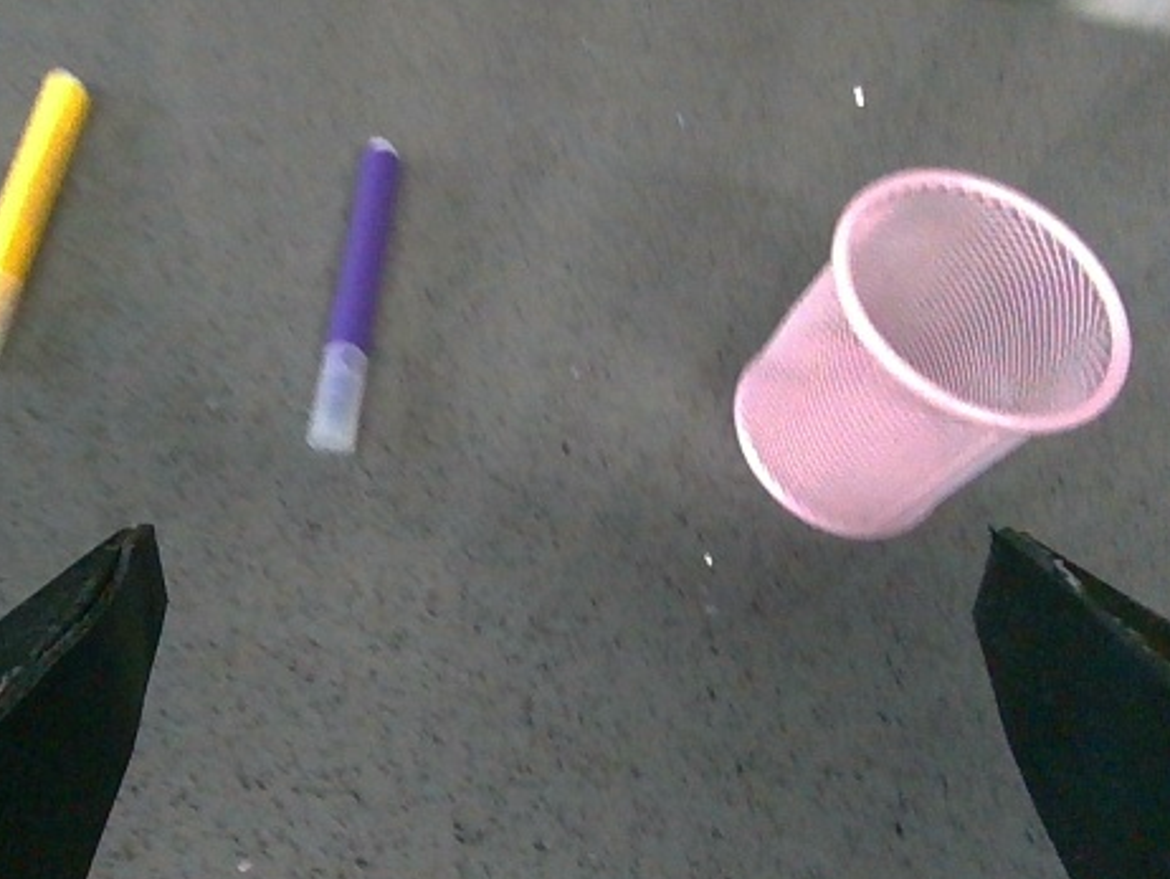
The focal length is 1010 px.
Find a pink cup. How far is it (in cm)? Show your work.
Location: (956, 335)
Edges: (742, 446), (1080, 242)
Apparent size = √((1080 - 742)² + (446 - 242)²) = 395 px
Actual size ≈ 12.2 cm
Depth = focal length · actual size / apparent size = 1010 · 12.2 / 395 = 31.2 cm
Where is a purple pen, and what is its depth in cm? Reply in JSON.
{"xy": [343, 381], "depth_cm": 34.9}
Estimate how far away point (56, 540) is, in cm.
31.1
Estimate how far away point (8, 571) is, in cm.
30.4
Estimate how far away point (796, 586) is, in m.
0.34
